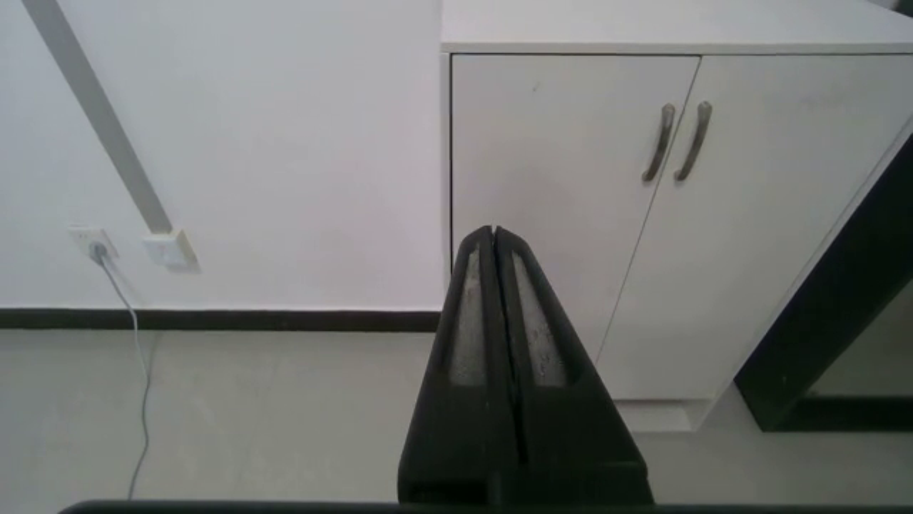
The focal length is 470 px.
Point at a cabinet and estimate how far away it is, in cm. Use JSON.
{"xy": [572, 186], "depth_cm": 57.9}
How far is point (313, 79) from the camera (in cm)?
78.4
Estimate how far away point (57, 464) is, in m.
0.97
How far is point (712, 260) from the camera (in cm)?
67.4
